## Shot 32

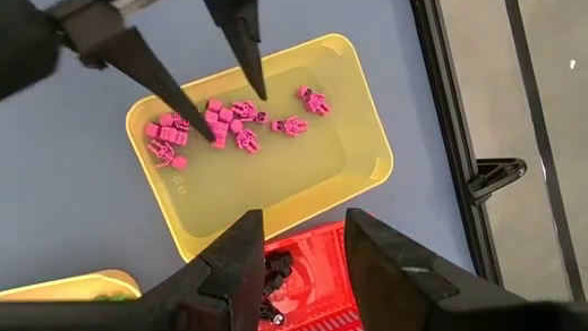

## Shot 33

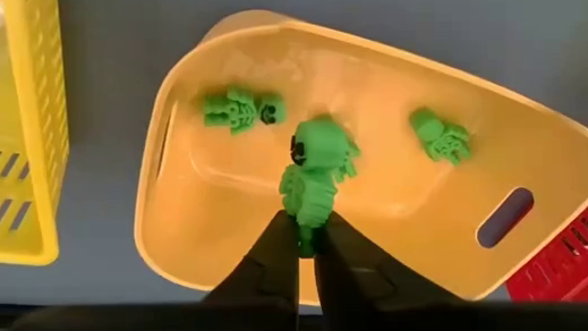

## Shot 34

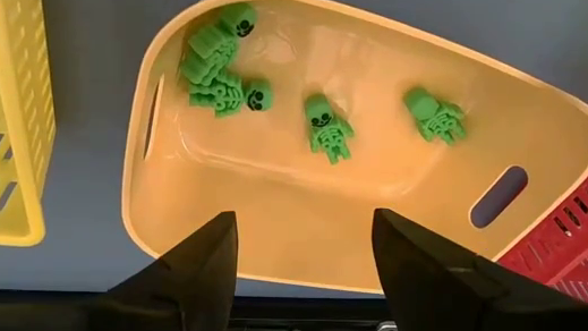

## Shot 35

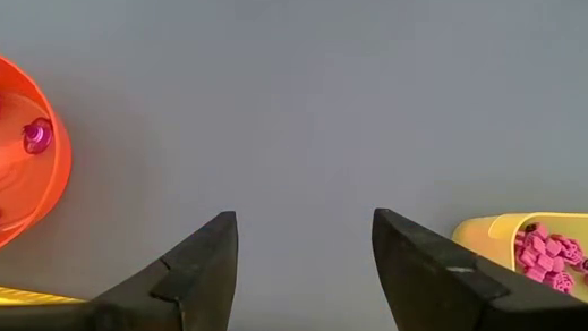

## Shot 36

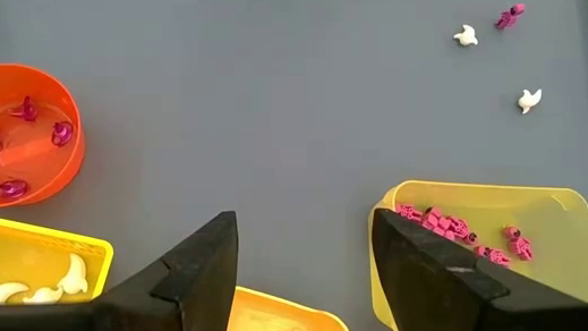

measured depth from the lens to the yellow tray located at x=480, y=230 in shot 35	9.6in
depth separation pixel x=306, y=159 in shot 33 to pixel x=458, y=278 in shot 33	3.3in
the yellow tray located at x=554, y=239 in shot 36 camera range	14.1in
